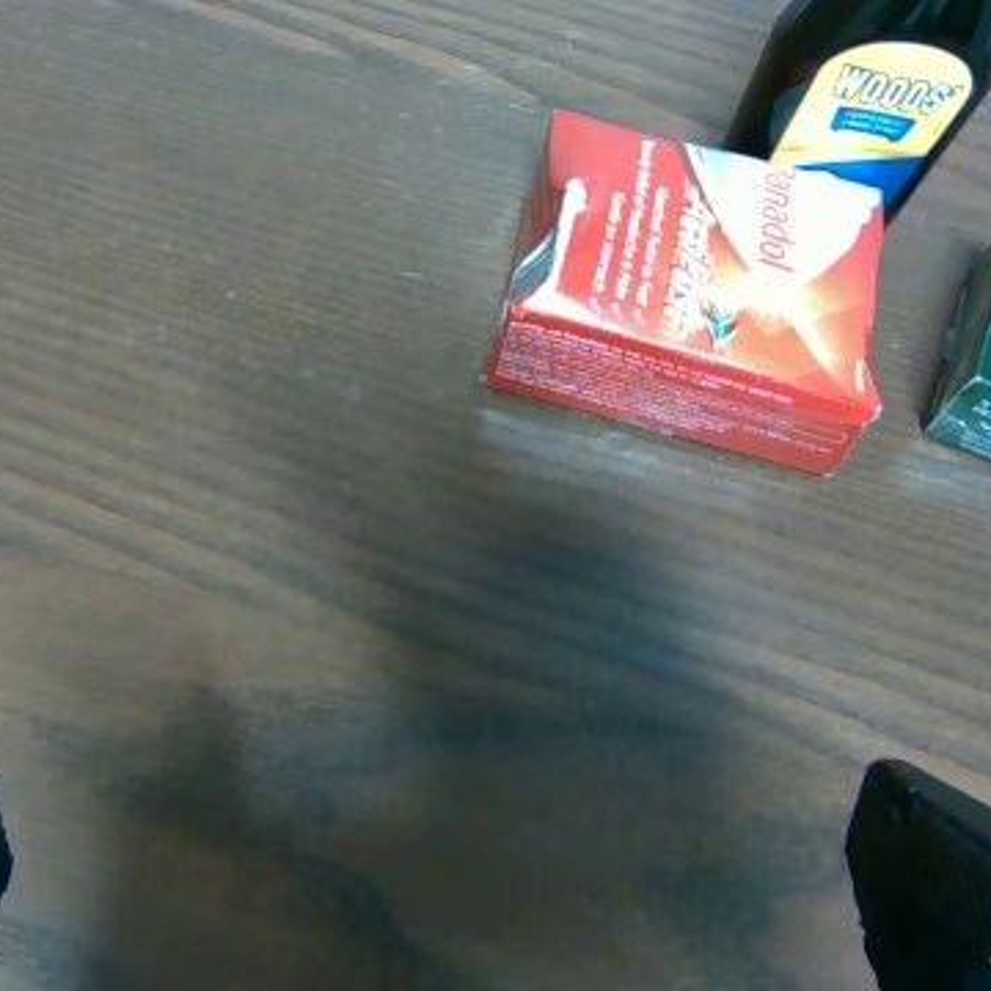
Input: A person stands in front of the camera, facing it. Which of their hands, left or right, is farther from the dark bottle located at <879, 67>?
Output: right
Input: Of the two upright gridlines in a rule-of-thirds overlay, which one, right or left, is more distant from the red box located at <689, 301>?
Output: left
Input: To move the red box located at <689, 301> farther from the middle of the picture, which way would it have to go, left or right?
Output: right
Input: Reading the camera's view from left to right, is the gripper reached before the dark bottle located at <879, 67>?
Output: yes
